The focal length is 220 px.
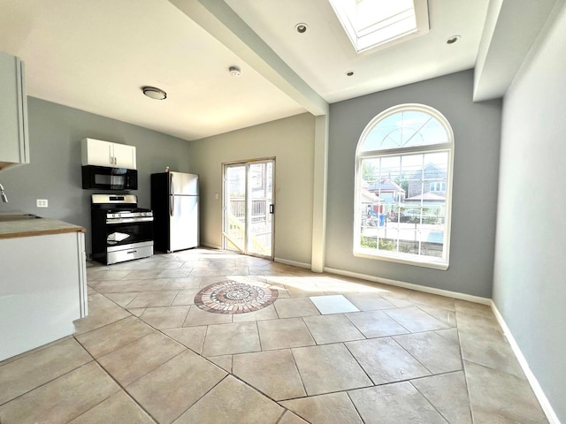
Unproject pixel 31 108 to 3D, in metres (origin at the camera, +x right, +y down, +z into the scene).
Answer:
(-3.89, -1.61, 3.35)

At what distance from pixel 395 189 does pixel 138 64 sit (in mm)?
3608

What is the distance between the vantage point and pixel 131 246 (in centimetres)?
402

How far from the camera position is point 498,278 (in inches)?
91.6

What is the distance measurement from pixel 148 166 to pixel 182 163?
2.80ft

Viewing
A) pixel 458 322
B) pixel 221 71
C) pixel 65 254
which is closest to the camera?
pixel 65 254

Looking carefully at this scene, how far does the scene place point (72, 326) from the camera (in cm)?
188

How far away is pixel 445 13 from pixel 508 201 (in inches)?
70.9

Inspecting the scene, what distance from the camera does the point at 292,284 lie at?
3.09 meters

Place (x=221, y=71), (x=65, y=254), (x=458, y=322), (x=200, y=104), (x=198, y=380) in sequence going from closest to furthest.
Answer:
(x=198, y=380)
(x=65, y=254)
(x=458, y=322)
(x=221, y=71)
(x=200, y=104)

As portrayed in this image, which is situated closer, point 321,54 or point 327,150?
point 321,54

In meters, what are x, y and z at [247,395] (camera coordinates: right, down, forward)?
(-0.22, 1.11, 1.31)

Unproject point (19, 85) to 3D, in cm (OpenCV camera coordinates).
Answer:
(-200, -96, 163)

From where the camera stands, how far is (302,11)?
179 cm

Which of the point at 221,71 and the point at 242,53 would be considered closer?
the point at 242,53

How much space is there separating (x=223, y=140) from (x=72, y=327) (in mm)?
4138

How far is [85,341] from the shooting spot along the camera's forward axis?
1.79 m

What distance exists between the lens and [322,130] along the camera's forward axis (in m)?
3.49

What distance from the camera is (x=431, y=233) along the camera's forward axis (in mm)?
2896

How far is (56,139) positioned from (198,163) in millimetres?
2485

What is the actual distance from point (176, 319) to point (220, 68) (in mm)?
2804

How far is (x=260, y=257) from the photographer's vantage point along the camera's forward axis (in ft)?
14.9

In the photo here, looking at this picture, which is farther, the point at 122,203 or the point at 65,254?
the point at 122,203
